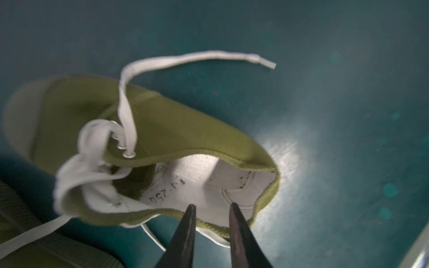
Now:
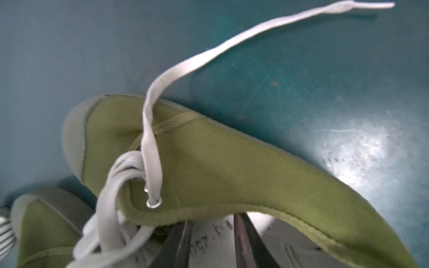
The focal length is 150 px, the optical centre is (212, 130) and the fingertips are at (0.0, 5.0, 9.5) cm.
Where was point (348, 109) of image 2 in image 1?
[253, 116]
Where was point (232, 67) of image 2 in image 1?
[188, 75]
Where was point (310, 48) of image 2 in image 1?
[237, 77]
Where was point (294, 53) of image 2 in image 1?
[228, 78]
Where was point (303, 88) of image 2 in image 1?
[231, 100]
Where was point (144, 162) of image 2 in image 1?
[121, 123]
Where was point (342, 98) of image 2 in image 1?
[251, 109]
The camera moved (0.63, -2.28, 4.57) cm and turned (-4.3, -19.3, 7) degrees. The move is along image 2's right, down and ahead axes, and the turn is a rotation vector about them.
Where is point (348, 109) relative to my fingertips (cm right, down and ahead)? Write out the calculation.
Same point in image 1: (253, 116)
Lens distortion: small
With the camera's turn undone = (253, 116) rotated by (4.3, 19.3, -7) degrees = (313, 92)
Parallax in x = 313 − 348 = -35 px
Pixels from centre = 313 − 212 = 101 px
Depth = (focal length × move right − pixels from centre × move ahead) / parallax = (150 × 0.63 − 101 × 4.57) / (-35) = (94.5 − 461.57) / (-35) = -367.07 / (-35) = 10.5 cm
Right of the camera = (x − centre x) × depth / focal length = (348 − 212) × 10.5 / 150 = 9.5 cm
Down from the camera = (y − centre y) × depth / focal length = (109 − 130) × 10.5 / 150 = -1.5 cm
From the fingertips = (right, down, depth) − fingertips = (9.5, -1.5, 10.5) − (0.0, 5.0, 9.5) = (9.5, -6.5, 1.0) cm
Between the fingers? no
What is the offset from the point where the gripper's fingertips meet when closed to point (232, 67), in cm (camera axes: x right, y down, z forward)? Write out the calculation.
Same point in image 1: (188, 75)
Lens distortion: small
With the camera's turn undone = (188, 75) rotated by (4.3, 19.3, -7) degrees = (231, 62)
Parallax in y = 62 − 67 = -5 px, too small to triangulate
Estimated depth ≈ 12.5 cm
Right of the camera ≈ 1.7 cm
Down from the camera ≈ -4.9 cm
From the fingertips = (right, down, depth) − fingertips = (1.7, -4.9, 12.5) − (0.0, 5.0, 9.5) = (1.7, -9.9, 3.0) cm
Between the fingers? no
